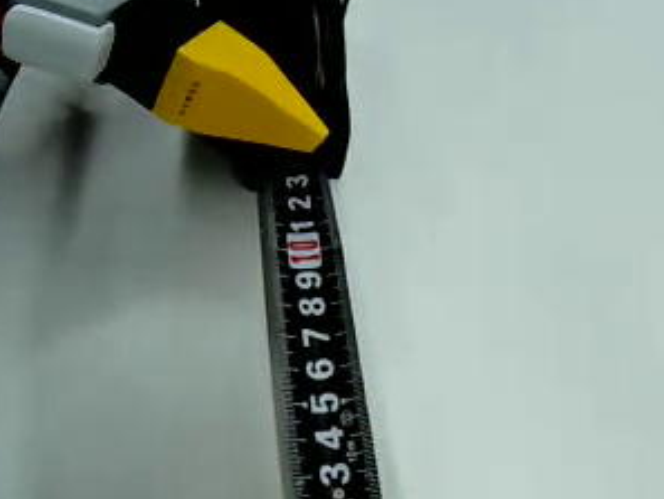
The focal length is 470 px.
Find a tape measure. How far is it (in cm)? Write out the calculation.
Position in the image: (329, 453)
Endpoints: (275, 389), (361, 375)
Apparent size = √((361 - 275)² + (389 - 375)²) = 87 px
Real size ≈ 2.3 cm
Distance from the camera = focal length · real size / apparent size = 470 · 2.3 / 87 = 12.4 cm
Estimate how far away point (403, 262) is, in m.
0.156
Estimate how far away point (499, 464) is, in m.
0.131
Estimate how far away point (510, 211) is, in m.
0.162
